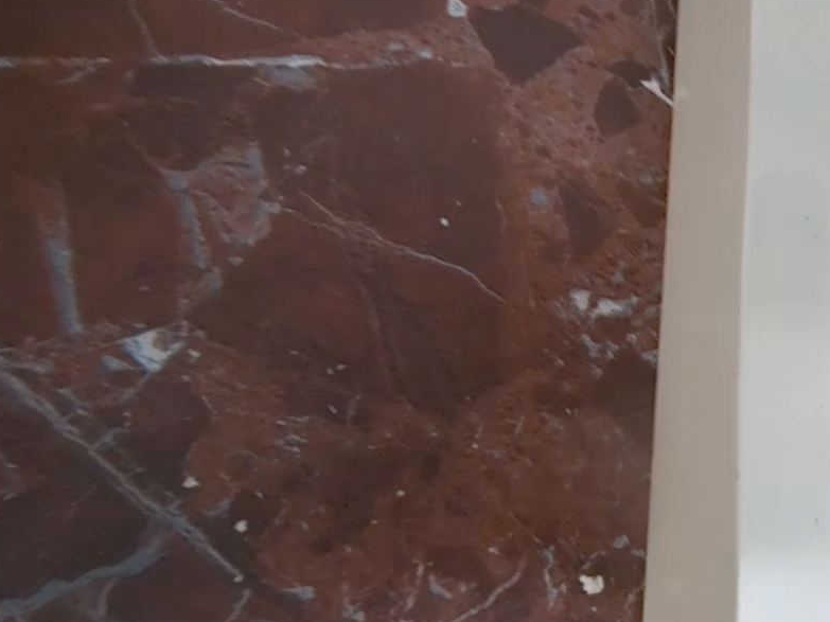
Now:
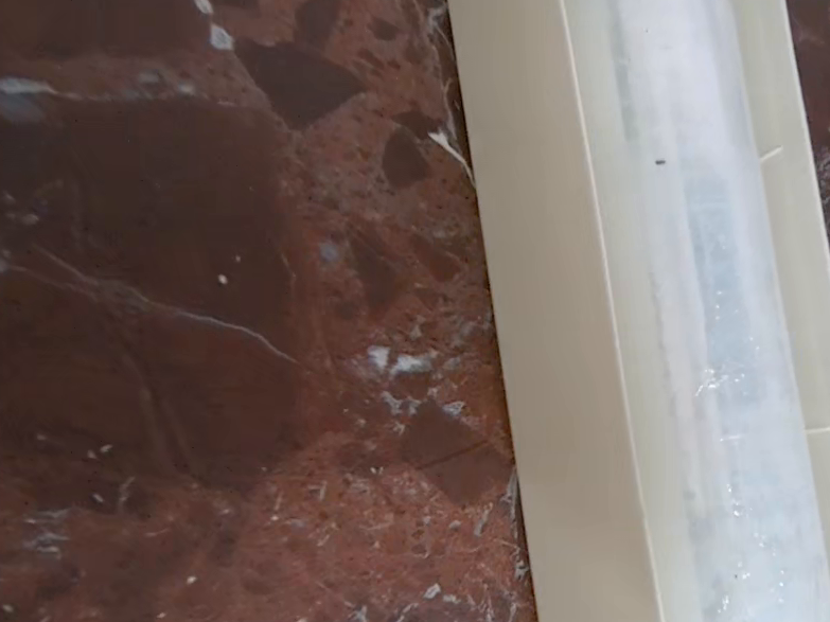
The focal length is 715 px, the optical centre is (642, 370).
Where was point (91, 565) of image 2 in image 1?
[323, 467]
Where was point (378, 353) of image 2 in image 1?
[580, 296]
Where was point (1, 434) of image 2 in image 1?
[266, 347]
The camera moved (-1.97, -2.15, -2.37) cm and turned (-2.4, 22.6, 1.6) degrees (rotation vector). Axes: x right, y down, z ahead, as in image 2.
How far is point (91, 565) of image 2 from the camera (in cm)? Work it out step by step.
Same point in image 1: (323, 467)
Lens distortion: small, but non-square pixels can throw off triangulation
Estimated depth ≈ 16.0 cm
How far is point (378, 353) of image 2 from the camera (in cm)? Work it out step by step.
Same point in image 1: (580, 296)
Lens distortion: small
Corrected for the turn = (580, 296) rotated by (2.4, -22.6, -1.6) degrees = (265, 260)
Parallax in x = 265 - 378 = -113 px
Pixels from centre = 265 - 642 = -377 px
Depth = (focal length · move right - pixels from centre · move ahead) / parallax = (715 · (-1.97) - (-377) · (-2.37)) / (-113) = (-1408.55 - 893.49) / (-113) = -2302.04 / (-113) = 20.4 cm
